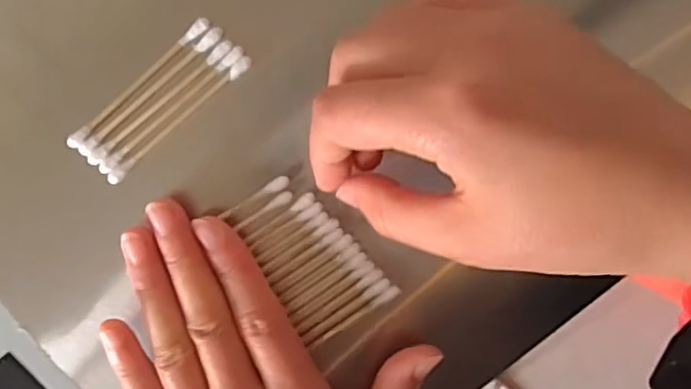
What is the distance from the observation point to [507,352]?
278 millimetres

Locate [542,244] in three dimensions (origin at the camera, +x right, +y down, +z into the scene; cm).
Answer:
(5.6, 1.4, 18.8)

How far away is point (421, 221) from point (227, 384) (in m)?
0.098

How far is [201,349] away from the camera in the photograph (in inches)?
9.56

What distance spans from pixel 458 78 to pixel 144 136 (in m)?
0.132

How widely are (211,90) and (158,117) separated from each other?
0.023 meters

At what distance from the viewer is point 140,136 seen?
249 mm

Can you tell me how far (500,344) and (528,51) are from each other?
0.141 metres

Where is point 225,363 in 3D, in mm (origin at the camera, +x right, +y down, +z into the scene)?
(-45, 63, 242)

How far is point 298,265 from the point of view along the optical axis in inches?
10.10

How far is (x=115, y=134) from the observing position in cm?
24.8

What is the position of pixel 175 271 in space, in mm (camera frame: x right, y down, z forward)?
(-64, 29, 243)

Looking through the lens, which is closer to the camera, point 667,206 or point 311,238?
point 667,206

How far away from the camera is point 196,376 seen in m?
0.243

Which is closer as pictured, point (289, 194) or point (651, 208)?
point (651, 208)

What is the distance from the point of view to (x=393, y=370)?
250 mm

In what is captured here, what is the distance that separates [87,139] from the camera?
246 mm

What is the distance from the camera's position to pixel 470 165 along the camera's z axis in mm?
178

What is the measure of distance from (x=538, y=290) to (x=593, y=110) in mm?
123

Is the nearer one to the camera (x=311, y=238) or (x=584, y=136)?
(x=584, y=136)

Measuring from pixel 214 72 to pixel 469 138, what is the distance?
115mm
